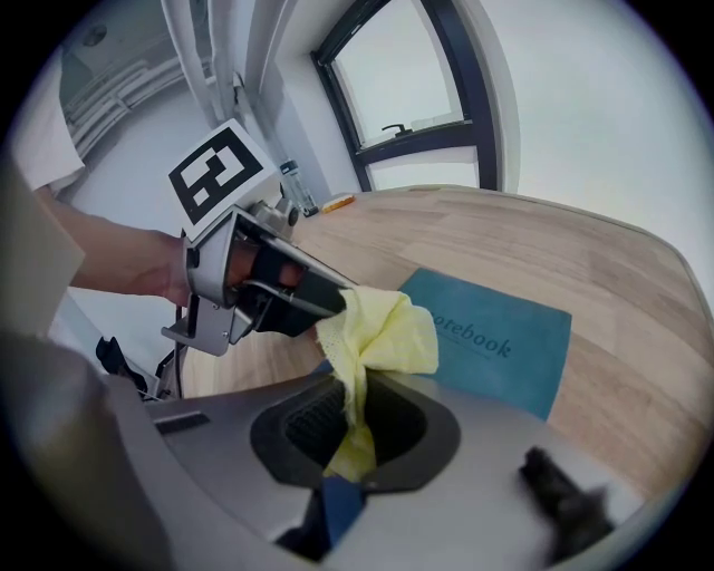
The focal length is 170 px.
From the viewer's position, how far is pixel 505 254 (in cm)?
16.2

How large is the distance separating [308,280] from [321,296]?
1.4cm

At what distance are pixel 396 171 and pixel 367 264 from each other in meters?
0.992

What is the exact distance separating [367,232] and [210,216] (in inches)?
11.26

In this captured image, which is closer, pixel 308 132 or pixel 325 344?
pixel 325 344

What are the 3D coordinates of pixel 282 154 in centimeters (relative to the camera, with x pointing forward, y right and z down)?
(138.7, -79.8, -134.5)

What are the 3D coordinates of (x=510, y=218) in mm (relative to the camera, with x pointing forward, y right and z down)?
(212, 246, -110)

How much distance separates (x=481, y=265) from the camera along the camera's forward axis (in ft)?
0.537

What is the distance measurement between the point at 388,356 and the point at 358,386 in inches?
1.03

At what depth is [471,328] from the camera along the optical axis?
10.9 cm

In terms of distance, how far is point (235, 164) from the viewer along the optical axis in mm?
72

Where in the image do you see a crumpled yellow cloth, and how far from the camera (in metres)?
(377, 330), 0.107 metres

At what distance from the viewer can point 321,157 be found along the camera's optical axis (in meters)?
0.966

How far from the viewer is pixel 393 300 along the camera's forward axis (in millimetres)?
117

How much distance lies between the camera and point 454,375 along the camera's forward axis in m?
0.092

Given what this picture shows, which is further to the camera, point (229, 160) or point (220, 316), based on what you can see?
point (220, 316)

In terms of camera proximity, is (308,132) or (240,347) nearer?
(240,347)

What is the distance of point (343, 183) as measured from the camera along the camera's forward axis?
1.117m
